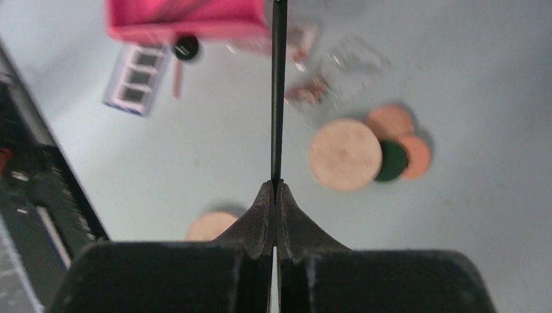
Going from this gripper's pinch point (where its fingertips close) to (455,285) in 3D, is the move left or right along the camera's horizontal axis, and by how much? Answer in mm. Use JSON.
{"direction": "right", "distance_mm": 21}

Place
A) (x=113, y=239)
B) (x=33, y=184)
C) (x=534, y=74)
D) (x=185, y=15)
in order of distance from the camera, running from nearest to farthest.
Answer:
(x=185, y=15), (x=534, y=74), (x=113, y=239), (x=33, y=184)

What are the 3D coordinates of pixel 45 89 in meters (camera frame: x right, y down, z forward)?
(-0.388, -0.112, 0.461)

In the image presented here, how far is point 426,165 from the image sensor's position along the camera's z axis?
1.098ft

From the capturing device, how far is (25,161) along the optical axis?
437 mm

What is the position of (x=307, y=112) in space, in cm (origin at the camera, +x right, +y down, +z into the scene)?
(3.9, -5.9, 37.8)

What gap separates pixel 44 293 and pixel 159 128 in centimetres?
29.0

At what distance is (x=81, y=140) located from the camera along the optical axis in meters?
0.435

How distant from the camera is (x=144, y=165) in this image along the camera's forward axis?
1.343ft

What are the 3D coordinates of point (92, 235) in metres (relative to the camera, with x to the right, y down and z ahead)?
(-0.273, 0.116, 0.408)

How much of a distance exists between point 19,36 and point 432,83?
673 mm

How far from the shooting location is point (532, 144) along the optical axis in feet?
1.071

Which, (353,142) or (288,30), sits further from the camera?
(288,30)

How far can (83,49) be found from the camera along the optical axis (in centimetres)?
45.9

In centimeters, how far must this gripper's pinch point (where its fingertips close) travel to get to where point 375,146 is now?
21.7

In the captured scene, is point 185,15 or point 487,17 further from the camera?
point 487,17

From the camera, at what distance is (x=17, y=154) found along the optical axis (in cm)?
44.1

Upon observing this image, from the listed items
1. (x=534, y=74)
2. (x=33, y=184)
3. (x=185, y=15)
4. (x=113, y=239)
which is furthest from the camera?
(x=33, y=184)

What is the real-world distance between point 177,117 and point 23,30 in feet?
1.141

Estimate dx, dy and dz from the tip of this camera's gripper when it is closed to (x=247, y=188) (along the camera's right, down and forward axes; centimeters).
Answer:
(-4.1, 2.5, 22.9)

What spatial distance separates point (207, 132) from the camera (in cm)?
39.9

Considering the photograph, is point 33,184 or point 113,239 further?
point 33,184

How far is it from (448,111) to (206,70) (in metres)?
0.332

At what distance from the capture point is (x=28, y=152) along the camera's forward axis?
17.25 inches

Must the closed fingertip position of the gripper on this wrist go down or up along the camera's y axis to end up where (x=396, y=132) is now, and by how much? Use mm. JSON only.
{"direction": "up", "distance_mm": 46}

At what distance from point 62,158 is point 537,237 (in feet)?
2.152

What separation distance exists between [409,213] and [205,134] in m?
0.288
